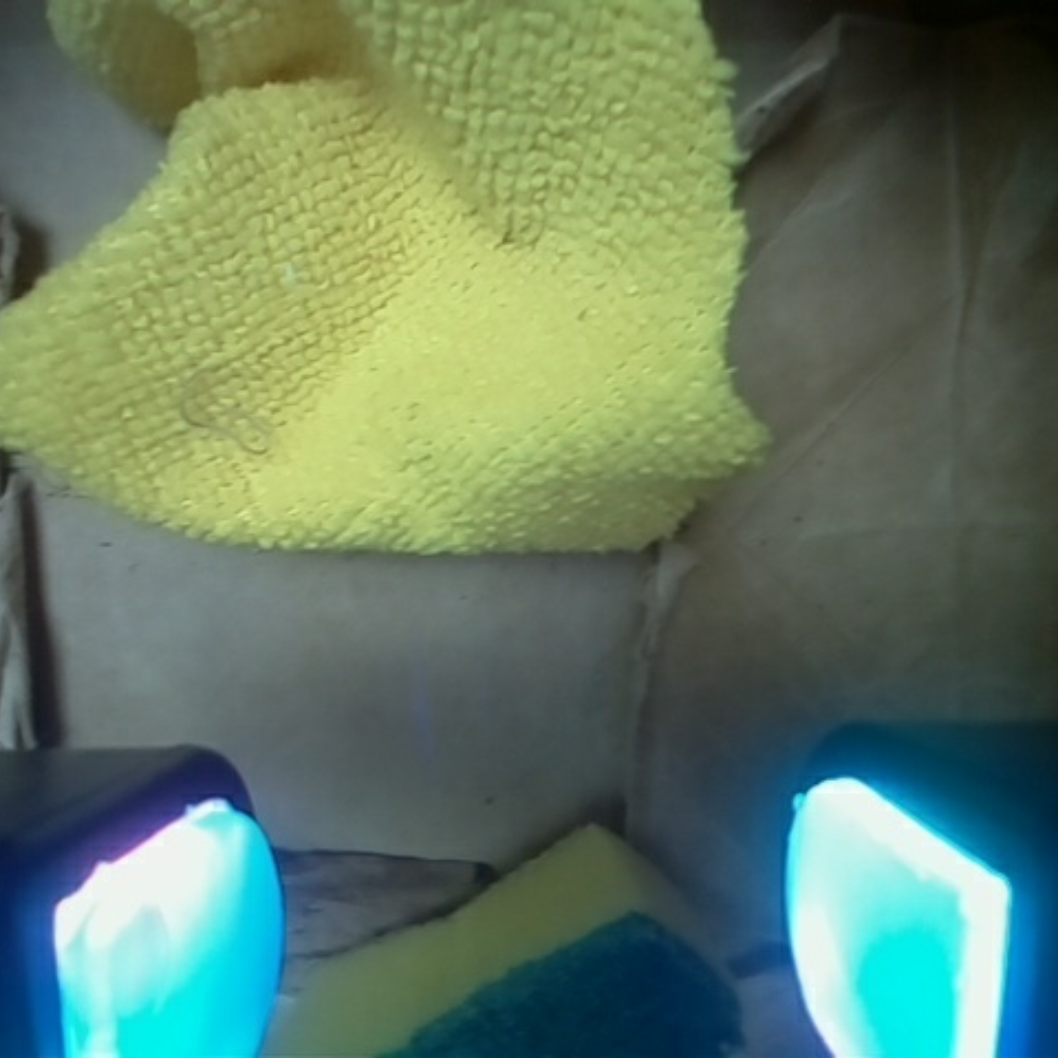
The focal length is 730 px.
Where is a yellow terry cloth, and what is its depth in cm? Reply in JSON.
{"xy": [424, 331], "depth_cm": 9.3}
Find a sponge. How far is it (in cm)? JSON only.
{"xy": [578, 992], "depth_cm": 9.3}
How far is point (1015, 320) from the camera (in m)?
0.105
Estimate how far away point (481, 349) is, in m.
0.088
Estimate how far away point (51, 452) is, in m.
0.088
